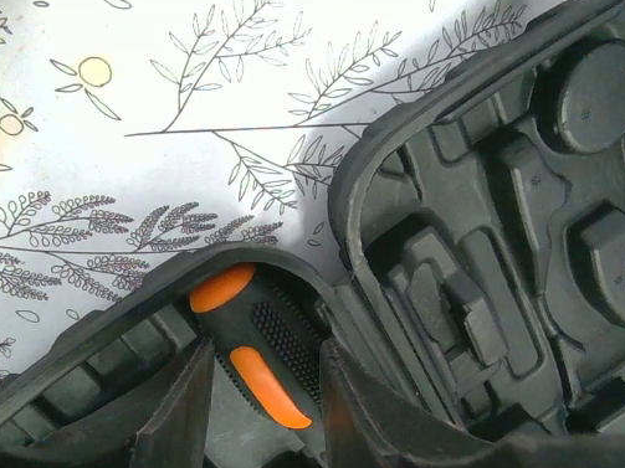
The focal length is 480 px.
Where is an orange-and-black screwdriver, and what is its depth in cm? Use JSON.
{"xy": [266, 340], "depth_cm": 14.6}
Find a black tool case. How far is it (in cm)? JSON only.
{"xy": [501, 206], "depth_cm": 17.5}
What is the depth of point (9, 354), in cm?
15.5
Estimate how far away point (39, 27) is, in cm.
12.7
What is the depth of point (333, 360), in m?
0.123
